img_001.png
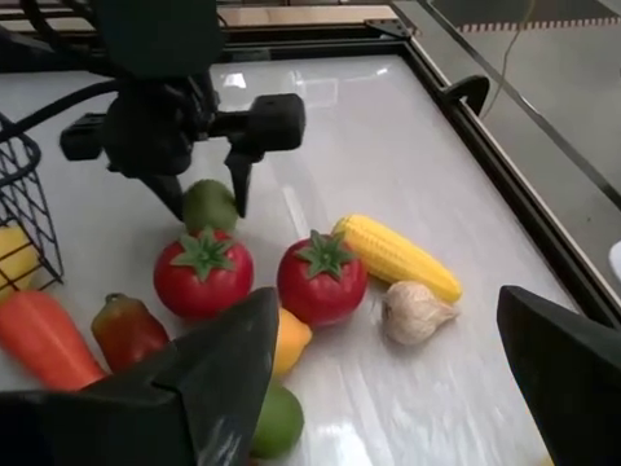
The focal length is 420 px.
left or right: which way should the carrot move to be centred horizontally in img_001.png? right
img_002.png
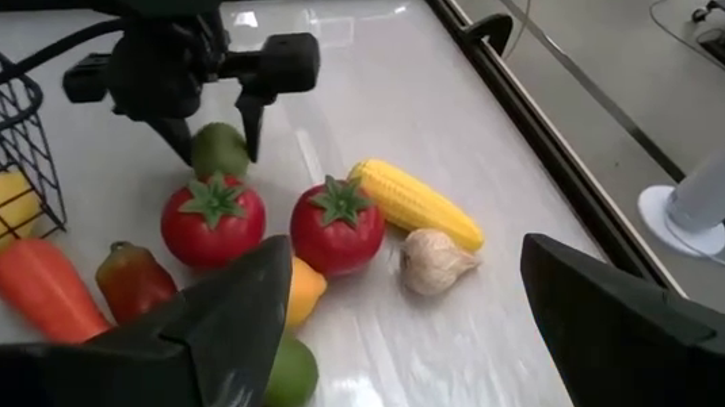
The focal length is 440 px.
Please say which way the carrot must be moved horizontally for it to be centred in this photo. right
